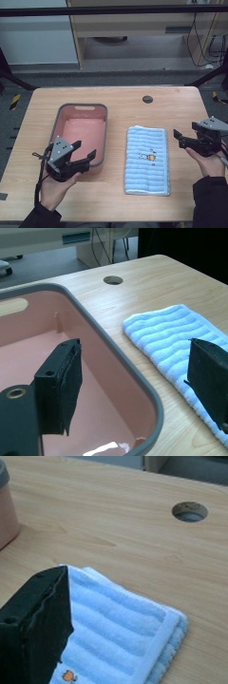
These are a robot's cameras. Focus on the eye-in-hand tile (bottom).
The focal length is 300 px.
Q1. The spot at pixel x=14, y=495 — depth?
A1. around 47.7 cm

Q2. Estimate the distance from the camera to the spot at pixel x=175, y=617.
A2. around 26.4 cm

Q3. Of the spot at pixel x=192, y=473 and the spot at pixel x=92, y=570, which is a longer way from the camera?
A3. the spot at pixel x=192, y=473

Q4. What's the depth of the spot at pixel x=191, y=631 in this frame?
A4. around 27.4 cm

